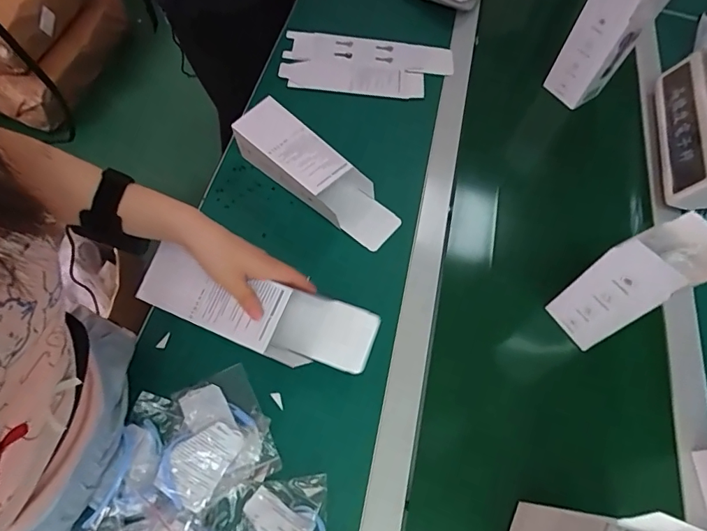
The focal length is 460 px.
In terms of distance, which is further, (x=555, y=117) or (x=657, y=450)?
(x=555, y=117)

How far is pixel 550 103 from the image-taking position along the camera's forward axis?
2.837 ft

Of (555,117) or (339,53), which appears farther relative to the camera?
(555,117)

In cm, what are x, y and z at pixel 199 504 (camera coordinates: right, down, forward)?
(-14.7, 22.8, 44.3)

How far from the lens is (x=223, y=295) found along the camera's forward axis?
48.5 cm

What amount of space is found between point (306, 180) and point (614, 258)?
36.2 cm

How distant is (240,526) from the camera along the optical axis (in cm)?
46.2

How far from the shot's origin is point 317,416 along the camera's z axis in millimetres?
567

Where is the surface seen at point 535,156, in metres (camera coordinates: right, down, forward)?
(0.373, -0.224, 0.952)

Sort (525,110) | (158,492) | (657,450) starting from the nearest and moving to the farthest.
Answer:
1. (158,492)
2. (657,450)
3. (525,110)

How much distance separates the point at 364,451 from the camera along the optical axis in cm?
55.5

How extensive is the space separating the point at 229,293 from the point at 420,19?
665 mm

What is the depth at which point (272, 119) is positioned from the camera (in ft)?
2.033

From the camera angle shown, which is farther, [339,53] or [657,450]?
[339,53]

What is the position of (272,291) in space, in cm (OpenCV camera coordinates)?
(-8.4, 2.6, 47.7)

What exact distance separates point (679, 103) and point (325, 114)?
0.553 meters

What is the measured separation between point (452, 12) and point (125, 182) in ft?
2.173

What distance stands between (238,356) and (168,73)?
5.374ft

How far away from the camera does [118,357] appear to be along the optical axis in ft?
1.671

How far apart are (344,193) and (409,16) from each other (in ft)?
1.447

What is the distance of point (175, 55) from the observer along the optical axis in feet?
5.800

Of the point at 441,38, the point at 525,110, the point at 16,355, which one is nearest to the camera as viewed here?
the point at 16,355

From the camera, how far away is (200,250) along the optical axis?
0.447 m
